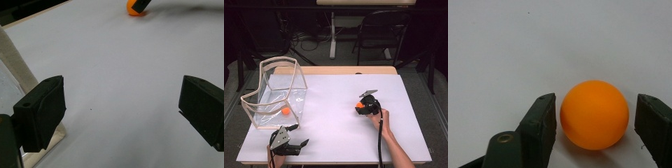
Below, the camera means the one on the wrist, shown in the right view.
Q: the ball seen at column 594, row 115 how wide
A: 3.3 centimeters
